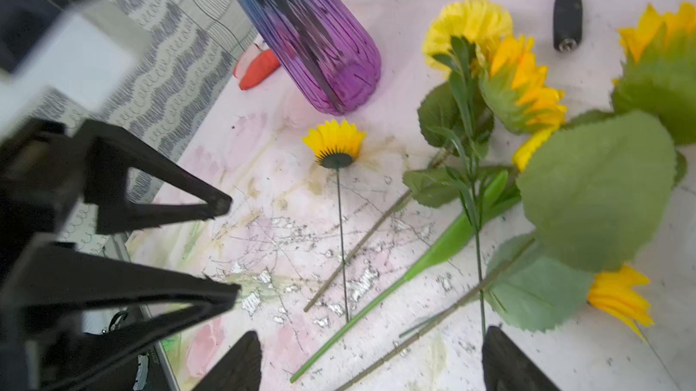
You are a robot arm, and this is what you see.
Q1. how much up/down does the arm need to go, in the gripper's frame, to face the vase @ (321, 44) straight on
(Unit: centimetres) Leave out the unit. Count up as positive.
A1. 7.3

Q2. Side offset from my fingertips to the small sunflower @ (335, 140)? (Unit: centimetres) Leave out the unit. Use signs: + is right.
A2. -3.6

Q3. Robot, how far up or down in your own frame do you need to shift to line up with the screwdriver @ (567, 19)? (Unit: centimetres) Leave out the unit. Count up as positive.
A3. 9.3

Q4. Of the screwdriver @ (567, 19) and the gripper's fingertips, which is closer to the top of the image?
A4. the screwdriver @ (567, 19)

